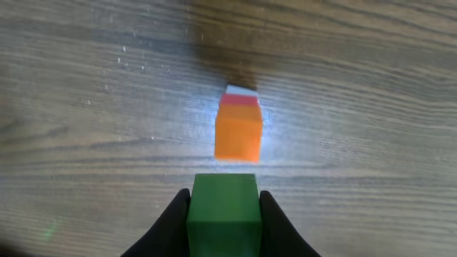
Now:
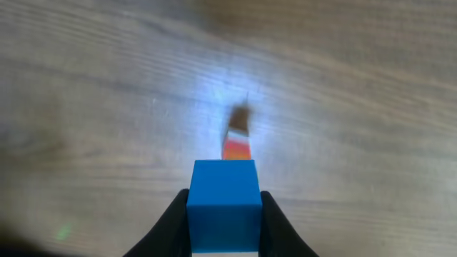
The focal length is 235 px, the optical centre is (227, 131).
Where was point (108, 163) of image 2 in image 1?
[79, 142]
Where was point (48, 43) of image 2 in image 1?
out of view
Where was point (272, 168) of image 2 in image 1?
[292, 136]
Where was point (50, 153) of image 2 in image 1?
[7, 134]
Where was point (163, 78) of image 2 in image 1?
[130, 14]
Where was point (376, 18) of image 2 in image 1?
out of view
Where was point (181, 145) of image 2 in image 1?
[167, 112]
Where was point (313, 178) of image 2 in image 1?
[349, 145]
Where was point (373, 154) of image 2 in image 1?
[438, 105]
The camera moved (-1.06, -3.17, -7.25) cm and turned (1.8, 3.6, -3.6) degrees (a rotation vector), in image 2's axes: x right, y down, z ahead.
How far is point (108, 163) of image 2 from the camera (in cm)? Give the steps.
Match in image 1: (79, 142)
Lens distortion: small
With the camera's turn undone = (79, 142) rotated by (-1.8, -3.6, 3.6) degrees = (57, 140)
Shift in x = 57 - 108 = -51 px
Pixels from centre = 57 - 227 = -170 px
Depth = (focal length * move right - pixels from centre * move ahead) / shift = (235 * (-1.06) - (-170) * (-7.25)) / (-51) = (-249.1 - 1232.5) / (-51) = -1481.6 / (-51) = 29.1 cm
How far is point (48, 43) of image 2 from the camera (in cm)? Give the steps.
Match in image 1: out of view, so can't triangulate
Depth: about 24.0 cm
